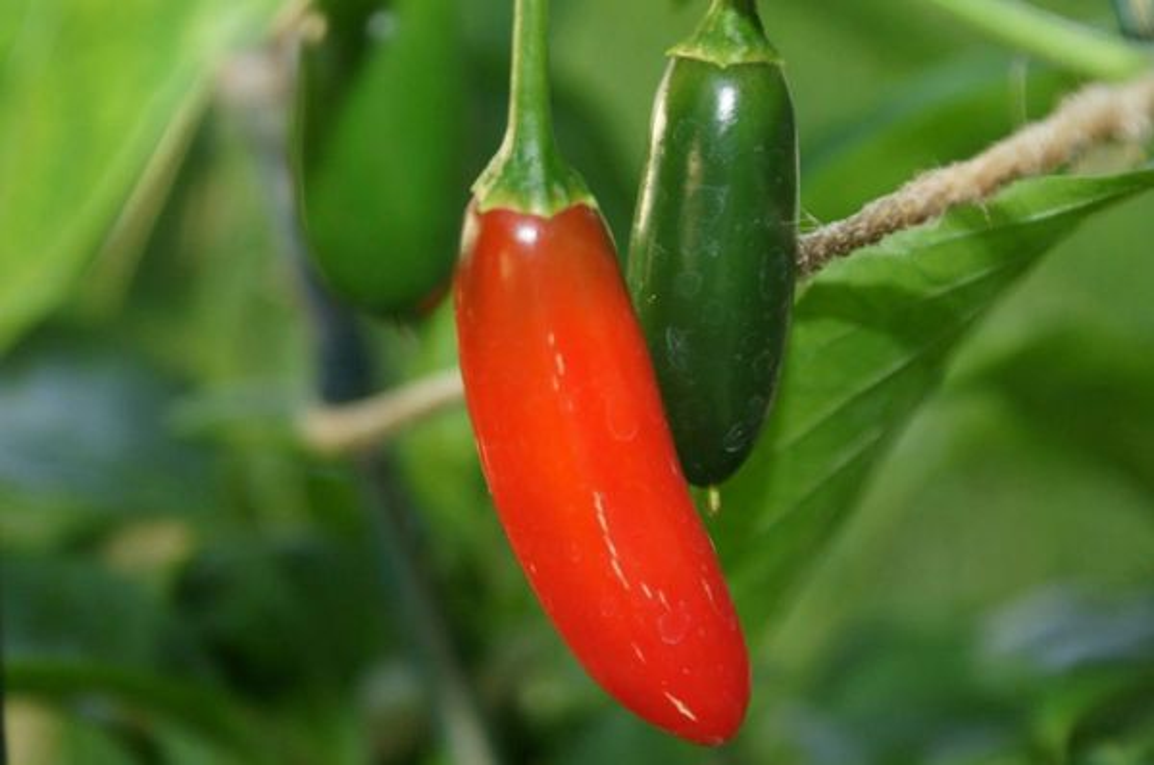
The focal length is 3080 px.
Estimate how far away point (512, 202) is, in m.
0.341
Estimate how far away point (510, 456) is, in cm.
33.7
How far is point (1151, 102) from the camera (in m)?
0.326
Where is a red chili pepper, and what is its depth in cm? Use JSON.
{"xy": [595, 469], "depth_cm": 33.5}
